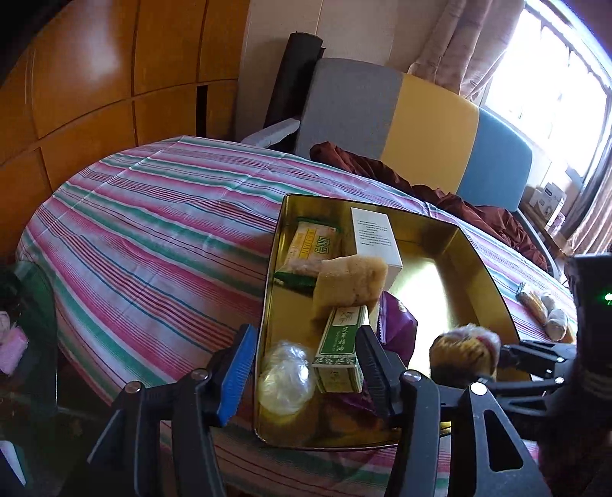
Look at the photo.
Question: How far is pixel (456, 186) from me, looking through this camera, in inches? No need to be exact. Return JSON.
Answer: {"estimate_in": 33}

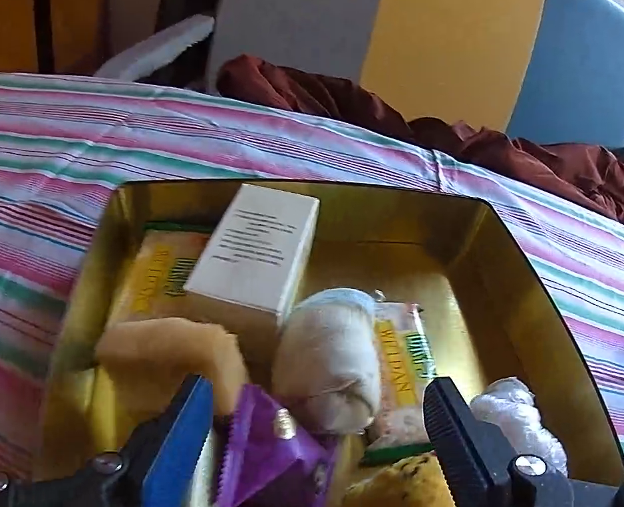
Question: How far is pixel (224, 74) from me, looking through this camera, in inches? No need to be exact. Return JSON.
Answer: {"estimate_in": 20}

